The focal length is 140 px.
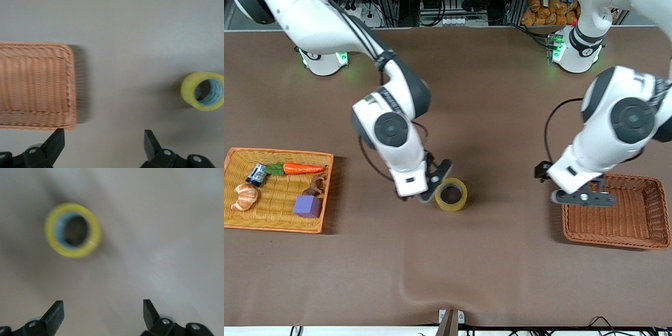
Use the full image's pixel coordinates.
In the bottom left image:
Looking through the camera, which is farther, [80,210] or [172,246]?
[172,246]

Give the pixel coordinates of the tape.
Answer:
(73,230)

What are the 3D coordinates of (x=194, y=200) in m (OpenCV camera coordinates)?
(0.189, -0.122, 0.312)

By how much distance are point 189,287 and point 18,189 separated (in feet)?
1.555

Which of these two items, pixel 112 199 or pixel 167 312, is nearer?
pixel 112 199

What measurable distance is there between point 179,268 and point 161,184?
0.666 feet

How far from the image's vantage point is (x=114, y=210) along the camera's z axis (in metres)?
0.317

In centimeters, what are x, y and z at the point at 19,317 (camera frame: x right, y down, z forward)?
(-24.4, 17.0, 35.0)

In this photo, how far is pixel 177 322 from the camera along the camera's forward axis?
0.350 m

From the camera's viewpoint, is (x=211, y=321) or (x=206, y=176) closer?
(x=206, y=176)

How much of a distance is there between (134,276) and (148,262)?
0.159 feet

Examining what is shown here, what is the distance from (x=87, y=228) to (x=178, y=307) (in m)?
0.303

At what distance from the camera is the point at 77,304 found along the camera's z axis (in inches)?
13.63

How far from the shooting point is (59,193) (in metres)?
0.311

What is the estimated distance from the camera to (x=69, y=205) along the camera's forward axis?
292mm

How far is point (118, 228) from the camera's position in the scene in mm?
323

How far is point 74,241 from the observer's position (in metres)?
0.326

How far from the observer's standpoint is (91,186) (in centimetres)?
31.0
